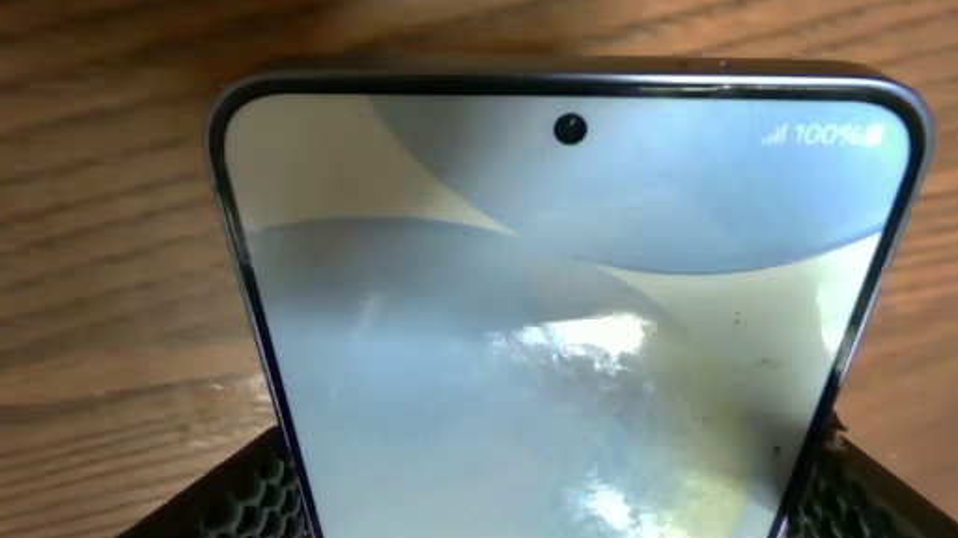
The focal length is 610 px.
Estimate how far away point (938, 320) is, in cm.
22.0
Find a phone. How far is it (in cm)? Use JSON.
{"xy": [563, 243], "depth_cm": 6.7}
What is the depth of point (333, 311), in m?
0.072
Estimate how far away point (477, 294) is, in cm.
7.1
